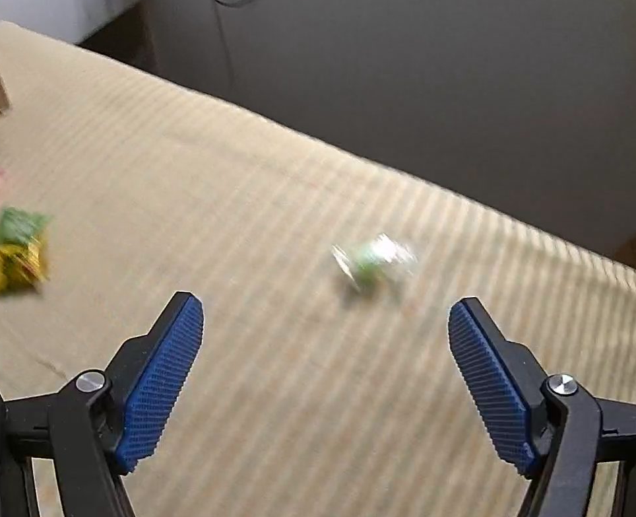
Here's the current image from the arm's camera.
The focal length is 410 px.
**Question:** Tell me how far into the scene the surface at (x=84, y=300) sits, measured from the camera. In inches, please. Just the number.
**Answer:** 7

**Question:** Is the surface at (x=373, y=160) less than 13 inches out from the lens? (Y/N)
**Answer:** N

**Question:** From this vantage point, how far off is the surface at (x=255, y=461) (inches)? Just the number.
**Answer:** 6

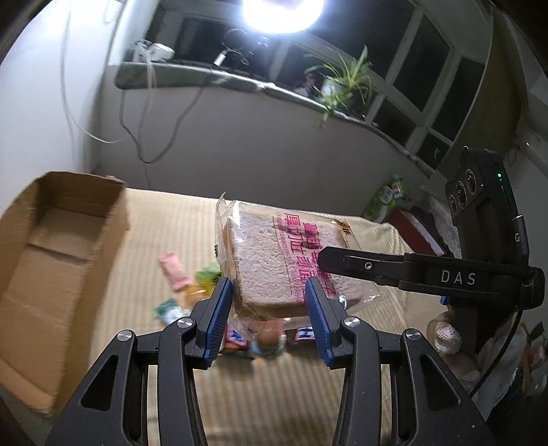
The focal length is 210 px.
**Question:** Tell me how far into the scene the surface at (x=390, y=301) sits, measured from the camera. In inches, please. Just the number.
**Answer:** 12

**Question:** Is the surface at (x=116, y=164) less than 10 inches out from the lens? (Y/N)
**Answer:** N

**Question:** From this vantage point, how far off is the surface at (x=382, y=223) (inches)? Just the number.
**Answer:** 37

